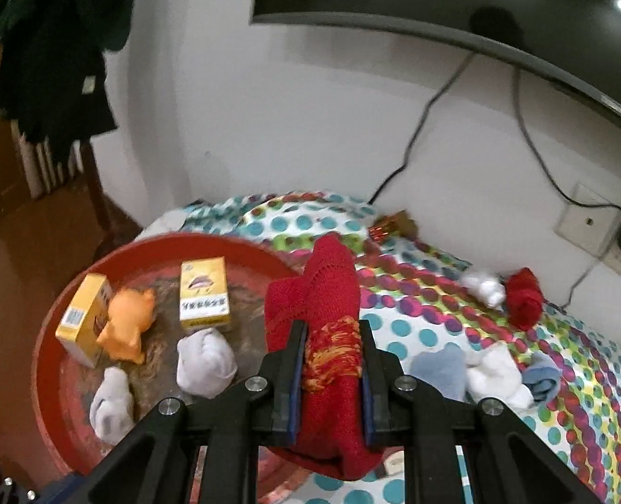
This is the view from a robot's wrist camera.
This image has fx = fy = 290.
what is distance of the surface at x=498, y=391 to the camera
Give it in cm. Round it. 21 cm
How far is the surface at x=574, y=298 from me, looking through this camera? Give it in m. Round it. 0.32 m
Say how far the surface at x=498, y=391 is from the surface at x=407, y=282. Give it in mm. 193 mm
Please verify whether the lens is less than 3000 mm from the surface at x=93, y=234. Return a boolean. true
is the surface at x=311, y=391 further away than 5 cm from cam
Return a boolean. true
